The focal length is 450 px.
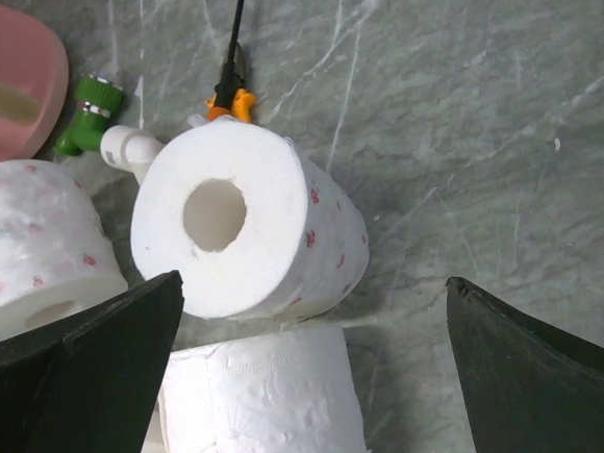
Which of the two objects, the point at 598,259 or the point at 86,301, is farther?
the point at 86,301

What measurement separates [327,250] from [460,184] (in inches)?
4.70

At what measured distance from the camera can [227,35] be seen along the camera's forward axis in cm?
41.4

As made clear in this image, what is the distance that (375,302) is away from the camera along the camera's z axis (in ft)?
1.037

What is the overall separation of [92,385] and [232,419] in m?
0.141

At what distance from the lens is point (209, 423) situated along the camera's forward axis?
22.7 cm

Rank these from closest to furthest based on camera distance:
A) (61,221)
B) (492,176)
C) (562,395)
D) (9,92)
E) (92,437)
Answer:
1. (562,395)
2. (92,437)
3. (492,176)
4. (61,221)
5. (9,92)

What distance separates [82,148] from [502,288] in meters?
0.380

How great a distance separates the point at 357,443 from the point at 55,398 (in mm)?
203

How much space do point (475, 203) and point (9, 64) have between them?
481mm

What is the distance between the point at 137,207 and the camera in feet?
0.869

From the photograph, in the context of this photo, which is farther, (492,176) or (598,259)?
(492,176)

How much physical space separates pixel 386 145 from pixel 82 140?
279 millimetres

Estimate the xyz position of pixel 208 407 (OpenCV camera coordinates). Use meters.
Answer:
(-0.046, 0.091, 0.229)

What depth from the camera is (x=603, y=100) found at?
0.282 meters

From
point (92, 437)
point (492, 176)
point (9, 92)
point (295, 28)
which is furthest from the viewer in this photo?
point (9, 92)

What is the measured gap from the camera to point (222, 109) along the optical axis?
36.7 centimetres

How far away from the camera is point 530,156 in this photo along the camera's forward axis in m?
0.293

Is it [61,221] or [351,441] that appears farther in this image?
[61,221]

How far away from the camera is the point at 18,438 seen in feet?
0.247

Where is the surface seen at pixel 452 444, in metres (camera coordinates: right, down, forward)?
(0.096, 0.138, 0.280)

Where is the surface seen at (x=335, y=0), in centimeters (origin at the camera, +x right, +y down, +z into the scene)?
(2.9, -18.9, 37.6)

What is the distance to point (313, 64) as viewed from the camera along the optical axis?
373 mm
